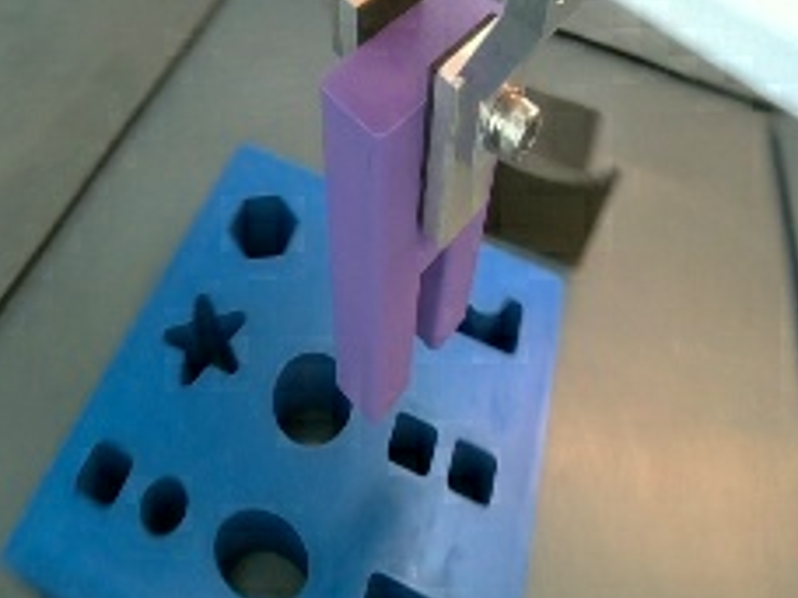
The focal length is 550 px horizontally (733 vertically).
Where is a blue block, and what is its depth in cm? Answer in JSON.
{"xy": [404, 543], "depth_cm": 26.2}
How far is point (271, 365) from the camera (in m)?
0.30
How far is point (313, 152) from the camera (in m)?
0.45
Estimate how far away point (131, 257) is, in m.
0.39
